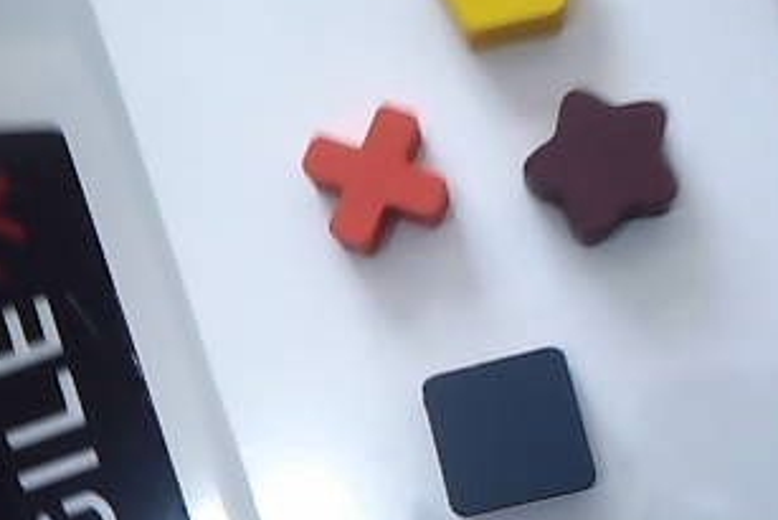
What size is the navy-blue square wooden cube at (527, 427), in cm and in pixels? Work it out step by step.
Real span ~ 2.8 cm
Edges: (436, 450), (579, 415)
Apparent span = sqrt((579 - 436)**2 + (450 - 415)**2) = 147 px
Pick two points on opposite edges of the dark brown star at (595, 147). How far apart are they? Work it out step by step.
Real span ~ 2.8 cm
Edges: (587, 93), (610, 233)
Apparent span = sqrt((610 - 587)**2 + (233 - 93)**2) = 142 px
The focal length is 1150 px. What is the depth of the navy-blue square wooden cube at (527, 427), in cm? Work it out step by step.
Distance = focal length * real span / apparent span = 1150 * 2.8 / 147 = 21.9 cm
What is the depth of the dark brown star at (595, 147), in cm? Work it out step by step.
Distance = focal length * real span / apparent span = 1150 * 2.8 / 142 = 22.7 cm
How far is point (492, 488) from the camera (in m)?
0.223
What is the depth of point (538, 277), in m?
0.239
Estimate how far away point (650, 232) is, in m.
0.237
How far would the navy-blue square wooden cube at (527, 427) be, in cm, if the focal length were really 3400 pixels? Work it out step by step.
Distance = focal length * real span / apparent span = 3400 * 2.8 / 147 = 64.8 cm
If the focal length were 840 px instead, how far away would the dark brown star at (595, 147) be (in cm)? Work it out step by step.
Distance = focal length * real span / apparent span = 840 * 2.8 / 142 = 16.6 cm
